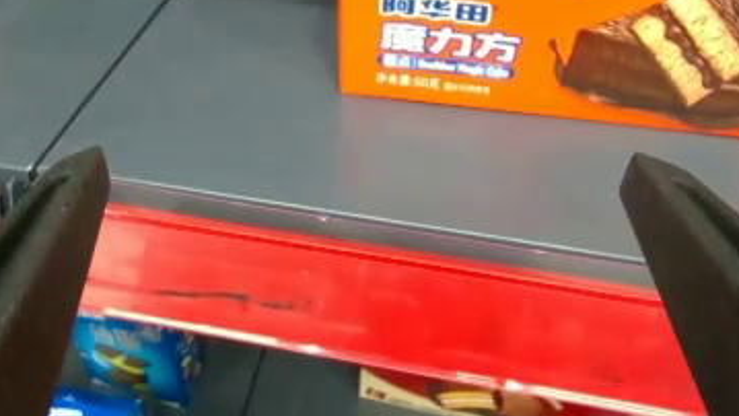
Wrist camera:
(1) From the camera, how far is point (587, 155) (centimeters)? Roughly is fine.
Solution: ~25 cm
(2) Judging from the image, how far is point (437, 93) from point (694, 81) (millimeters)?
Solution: ~93 mm
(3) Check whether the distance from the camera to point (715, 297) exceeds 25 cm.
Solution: no
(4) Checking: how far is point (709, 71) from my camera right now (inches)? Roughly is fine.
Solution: ~10 in
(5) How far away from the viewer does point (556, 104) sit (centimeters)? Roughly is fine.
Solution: ~27 cm
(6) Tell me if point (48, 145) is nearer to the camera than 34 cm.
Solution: yes
